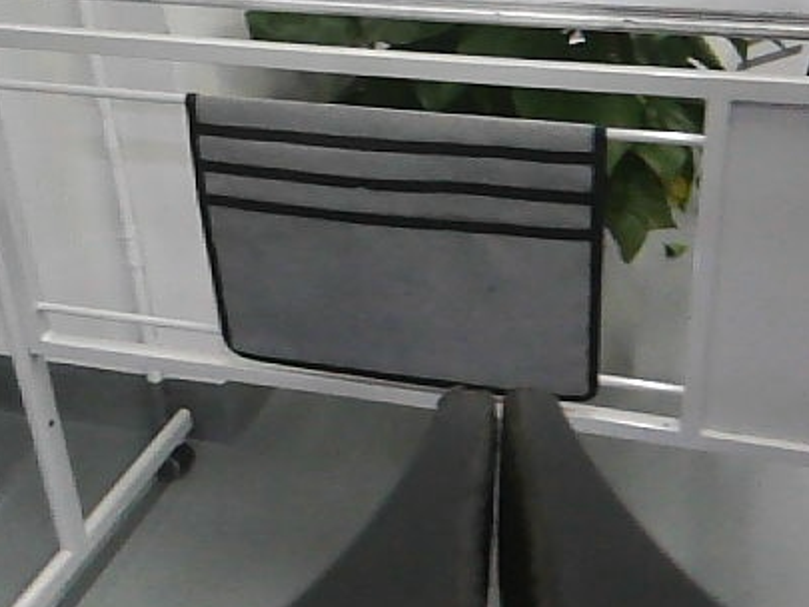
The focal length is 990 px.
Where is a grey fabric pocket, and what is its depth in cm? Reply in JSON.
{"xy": [492, 202], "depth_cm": 90.1}
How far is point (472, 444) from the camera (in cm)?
10.0
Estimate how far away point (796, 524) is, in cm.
143.5
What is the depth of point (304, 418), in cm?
143.4
